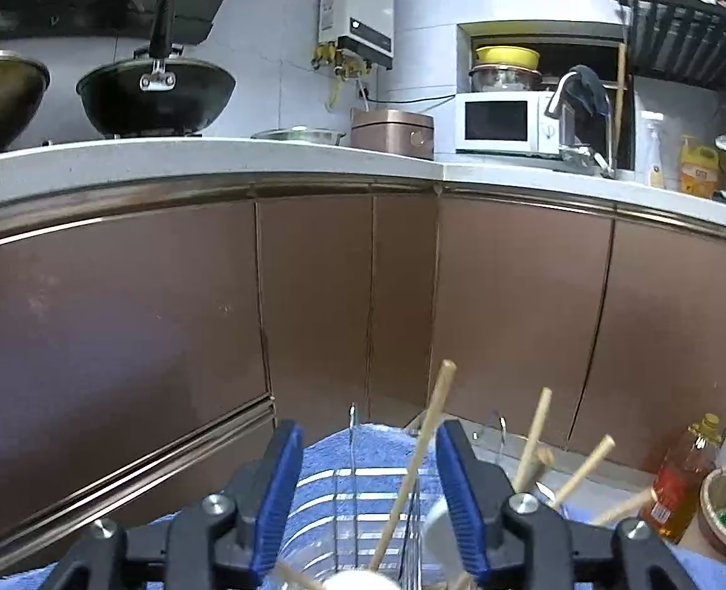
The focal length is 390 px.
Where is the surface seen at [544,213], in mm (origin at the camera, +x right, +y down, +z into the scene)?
(425, -198, 840)

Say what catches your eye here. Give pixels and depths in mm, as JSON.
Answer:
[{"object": "white counter", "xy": [248, 159], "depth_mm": 475}, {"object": "microwave", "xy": [503, 124], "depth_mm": 1306}]

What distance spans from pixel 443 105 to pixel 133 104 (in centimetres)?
125.1

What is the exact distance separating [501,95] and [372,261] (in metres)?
0.995

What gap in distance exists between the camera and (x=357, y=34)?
1.209 meters

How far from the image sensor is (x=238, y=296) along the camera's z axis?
517 millimetres

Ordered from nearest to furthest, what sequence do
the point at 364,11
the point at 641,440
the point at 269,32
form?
1. the point at 641,440
2. the point at 269,32
3. the point at 364,11

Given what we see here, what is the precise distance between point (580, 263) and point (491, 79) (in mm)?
949

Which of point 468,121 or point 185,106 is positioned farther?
point 468,121

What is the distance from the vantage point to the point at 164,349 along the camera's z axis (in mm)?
426

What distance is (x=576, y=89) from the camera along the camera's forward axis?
97.0 centimetres

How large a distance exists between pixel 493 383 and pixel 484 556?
102.4cm

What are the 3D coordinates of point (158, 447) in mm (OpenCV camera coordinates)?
(-268, 192, 428)

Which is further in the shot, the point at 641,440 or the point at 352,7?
the point at 352,7

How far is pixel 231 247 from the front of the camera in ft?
1.616

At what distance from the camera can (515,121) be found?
4.168 ft

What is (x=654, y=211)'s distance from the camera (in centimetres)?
67.4

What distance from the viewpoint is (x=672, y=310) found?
2.250 ft
